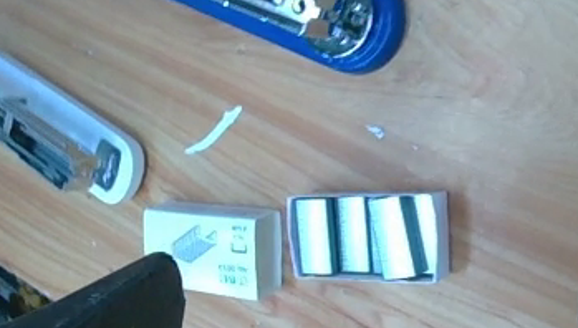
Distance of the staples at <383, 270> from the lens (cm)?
23.6 centimeters
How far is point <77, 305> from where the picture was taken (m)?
0.121 meters
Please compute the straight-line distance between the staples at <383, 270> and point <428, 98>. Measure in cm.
6.0 centimeters
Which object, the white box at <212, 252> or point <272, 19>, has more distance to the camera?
The white box at <212, 252>
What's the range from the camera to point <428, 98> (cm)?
23.5 centimeters
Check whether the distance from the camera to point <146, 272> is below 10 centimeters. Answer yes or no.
No
